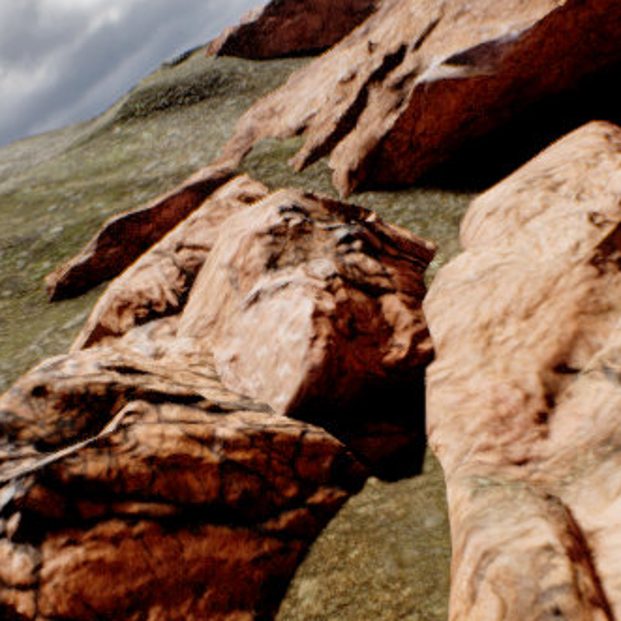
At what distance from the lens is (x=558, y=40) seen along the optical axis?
135ft

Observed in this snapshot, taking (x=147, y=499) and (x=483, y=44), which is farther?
(x=483, y=44)

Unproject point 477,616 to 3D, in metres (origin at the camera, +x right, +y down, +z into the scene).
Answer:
(4.33, 7.96, 14.81)

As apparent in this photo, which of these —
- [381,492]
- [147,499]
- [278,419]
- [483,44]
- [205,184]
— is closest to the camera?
[147,499]

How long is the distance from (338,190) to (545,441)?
27.8 metres

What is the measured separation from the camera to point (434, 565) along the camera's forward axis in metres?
17.3

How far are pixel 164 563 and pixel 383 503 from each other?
758 cm

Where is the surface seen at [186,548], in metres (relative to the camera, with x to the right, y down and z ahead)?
(-3.83, 7.36, 17.41)

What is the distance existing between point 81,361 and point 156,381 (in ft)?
11.4

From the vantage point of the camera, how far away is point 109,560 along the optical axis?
644 inches

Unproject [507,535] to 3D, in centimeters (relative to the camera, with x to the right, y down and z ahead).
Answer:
(525, 606, 1562)

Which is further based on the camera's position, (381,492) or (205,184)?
(205,184)

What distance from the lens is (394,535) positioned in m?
18.6

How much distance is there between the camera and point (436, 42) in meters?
43.4

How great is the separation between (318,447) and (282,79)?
59.1 m

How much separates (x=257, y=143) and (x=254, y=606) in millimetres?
45088

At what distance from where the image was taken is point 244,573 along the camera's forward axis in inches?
695

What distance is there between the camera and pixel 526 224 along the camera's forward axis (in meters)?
28.4

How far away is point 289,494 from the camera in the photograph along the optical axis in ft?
65.0

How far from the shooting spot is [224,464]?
64.2 ft

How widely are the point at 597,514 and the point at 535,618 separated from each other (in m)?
4.55

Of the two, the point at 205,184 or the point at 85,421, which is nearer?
the point at 85,421

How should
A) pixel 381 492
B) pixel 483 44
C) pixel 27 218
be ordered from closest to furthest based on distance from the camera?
1. pixel 381 492
2. pixel 483 44
3. pixel 27 218
